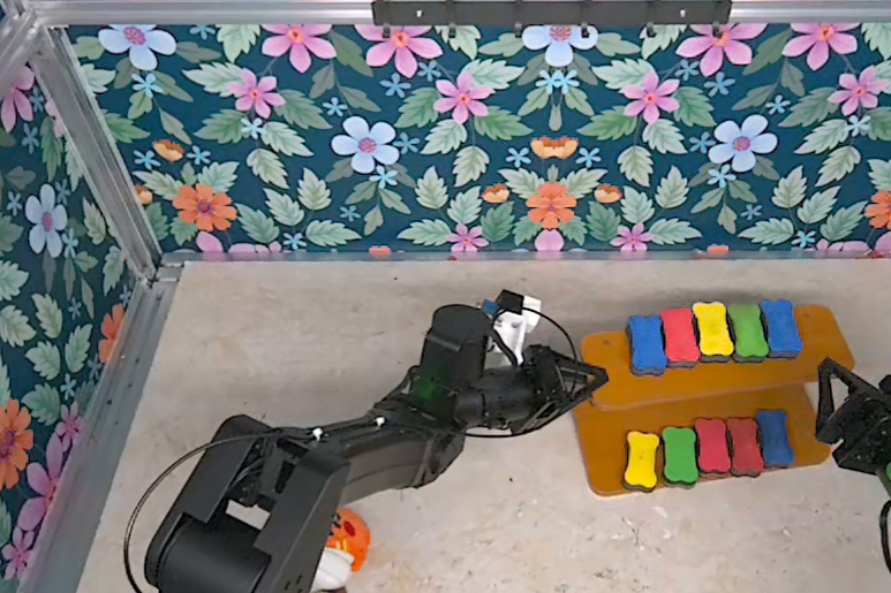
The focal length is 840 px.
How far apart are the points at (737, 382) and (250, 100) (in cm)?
69.0
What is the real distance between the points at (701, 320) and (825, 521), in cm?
27.8
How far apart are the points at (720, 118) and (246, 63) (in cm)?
60.3
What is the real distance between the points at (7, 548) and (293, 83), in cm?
63.7
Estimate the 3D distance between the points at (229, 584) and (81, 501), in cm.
60.0
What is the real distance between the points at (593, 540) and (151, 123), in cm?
76.6
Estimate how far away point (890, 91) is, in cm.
106.1
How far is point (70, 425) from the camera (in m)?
1.084
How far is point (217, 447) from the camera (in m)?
0.565
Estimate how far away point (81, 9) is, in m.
0.951
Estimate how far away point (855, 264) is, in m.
1.240
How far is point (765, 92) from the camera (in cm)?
107.3
